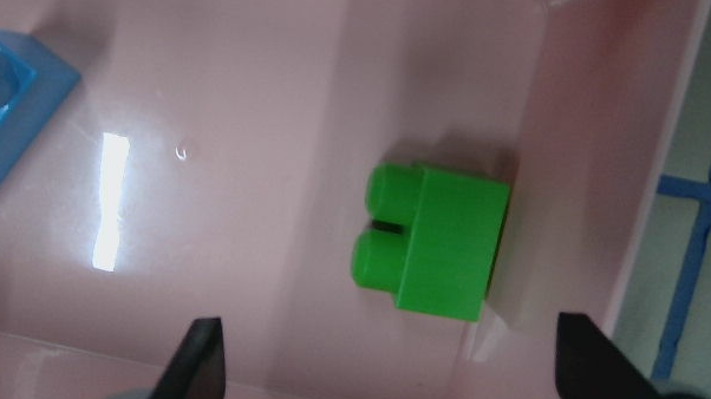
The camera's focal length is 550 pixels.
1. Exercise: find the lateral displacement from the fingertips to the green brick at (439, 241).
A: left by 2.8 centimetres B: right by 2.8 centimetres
B
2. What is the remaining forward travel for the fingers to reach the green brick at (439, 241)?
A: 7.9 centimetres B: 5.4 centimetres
A
